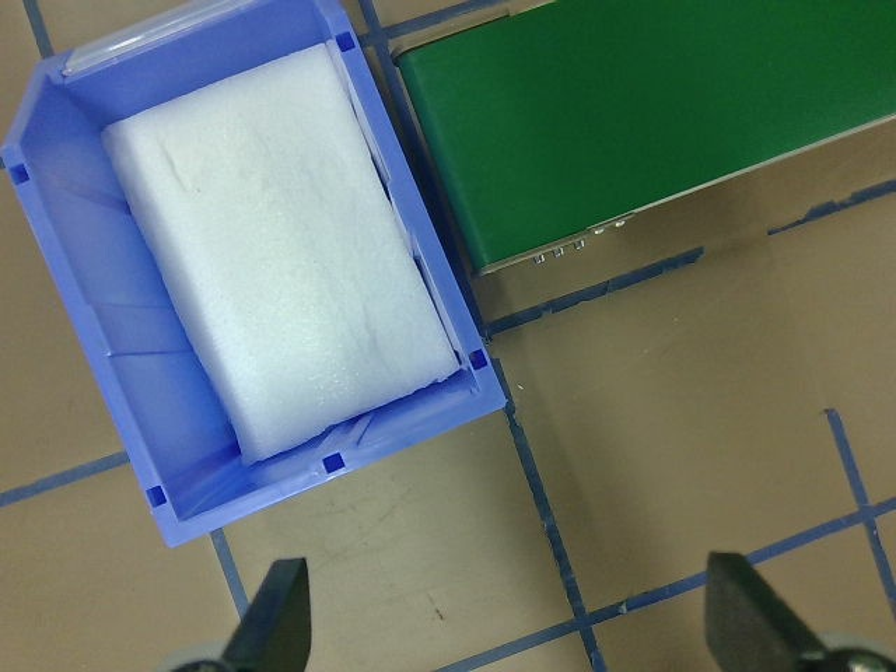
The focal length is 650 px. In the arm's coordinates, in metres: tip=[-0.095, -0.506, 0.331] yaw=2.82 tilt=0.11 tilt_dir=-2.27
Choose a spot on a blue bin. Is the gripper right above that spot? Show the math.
Blue bin: at (170, 416)
Spot straight below the gripper: (451, 411)
Gap right in the picture: about -0.171 m
Gap up in the picture: about 0.011 m
Picture right, in the arm's axes = (cos(yaw), sin(yaw)) = (cos(2.82), sin(2.82)) = (-0.949, 0.316)
Picture up, in the arm's axes = (-sin(yaw), cos(yaw)) = (-0.316, -0.949)
Move = gap right * picture right + gap up * picture up = -0.171 * (-0.949, 0.316) + 0.011 * (-0.316, -0.949) = (0.159, -0.064) m
New position = tip + move = (-0.095, -0.506) + (0.159, -0.064) = (0.064, -0.570) m
Length of the move = sqrt(0.159^2 + (-0.064)^2) = 0.171 m
Lined up (within 0.02 m)? 0.171 >= 0.02, so no
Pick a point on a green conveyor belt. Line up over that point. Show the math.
Green conveyor belt: at (570, 112)
Spot straight below the gripper: (451, 411)
Gap right in the picture: about 0.078 m
Gap up in the picture: about 0.204 m
Picture right, in the arm's axes = (cos(yaw), sin(yaw)) = (cos(2.82), sin(2.82)) = (-0.949, 0.316)
Picture up, in the arm's axes = (-sin(yaw), cos(yaw)) = (-0.316, -0.949)
Move = gap right * picture right + gap up * picture up = 0.078 * (-0.949, 0.316) + 0.204 * (-0.316, -0.949) = (-0.138, -0.169) m
New position = tip + move = (-0.095, -0.506) + (-0.138, -0.169) = (-0.233, -0.675) m
Length of the move = sqrt((-0.138)^2 + (-0.169)^2) = 0.218 m
Lined up to begin with (within 0.02 m)? 0.218 >= 0.02, so no
